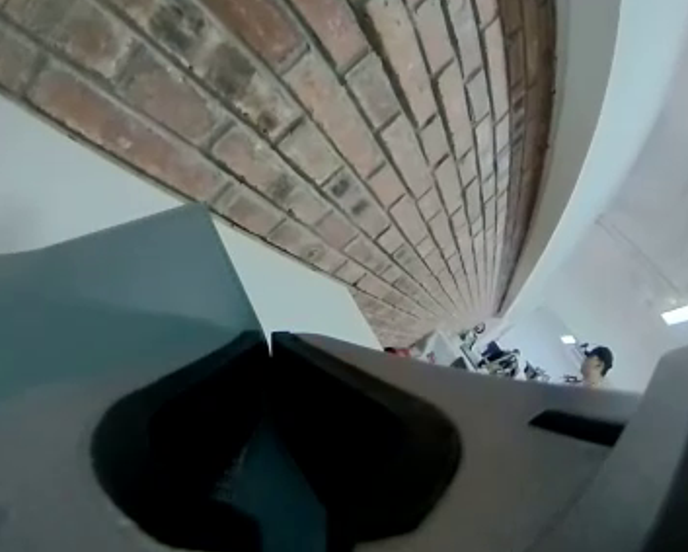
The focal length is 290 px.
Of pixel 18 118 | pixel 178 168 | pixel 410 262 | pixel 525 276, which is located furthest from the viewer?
pixel 525 276

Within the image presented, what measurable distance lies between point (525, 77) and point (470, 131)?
0.589 feet

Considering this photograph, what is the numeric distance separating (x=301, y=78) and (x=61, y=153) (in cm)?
25.4

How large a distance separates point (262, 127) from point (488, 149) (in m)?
0.553

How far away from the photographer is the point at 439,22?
0.297m

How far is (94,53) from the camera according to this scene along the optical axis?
0.437 feet

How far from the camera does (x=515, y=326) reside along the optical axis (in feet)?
14.310

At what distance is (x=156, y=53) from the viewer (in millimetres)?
165

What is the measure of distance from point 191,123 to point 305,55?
0.141 m

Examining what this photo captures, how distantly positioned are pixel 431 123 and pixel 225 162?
34.2 cm

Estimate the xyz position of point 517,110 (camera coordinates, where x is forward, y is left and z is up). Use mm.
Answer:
(571, -408, 332)

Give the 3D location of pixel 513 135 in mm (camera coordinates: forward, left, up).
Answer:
(649, -431, 308)

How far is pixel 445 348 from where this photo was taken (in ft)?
6.631

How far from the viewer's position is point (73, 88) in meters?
0.143

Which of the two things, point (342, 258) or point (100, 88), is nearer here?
point (100, 88)

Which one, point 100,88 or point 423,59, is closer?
point 100,88

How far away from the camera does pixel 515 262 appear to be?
2.045m

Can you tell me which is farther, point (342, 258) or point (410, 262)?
point (410, 262)

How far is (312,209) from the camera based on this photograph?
0.451m

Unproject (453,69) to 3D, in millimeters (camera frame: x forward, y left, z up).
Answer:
(376, -184, 293)

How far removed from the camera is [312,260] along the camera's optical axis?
57.3cm

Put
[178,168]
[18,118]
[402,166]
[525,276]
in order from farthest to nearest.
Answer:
[525,276] → [402,166] → [178,168] → [18,118]

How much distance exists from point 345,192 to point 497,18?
377 mm
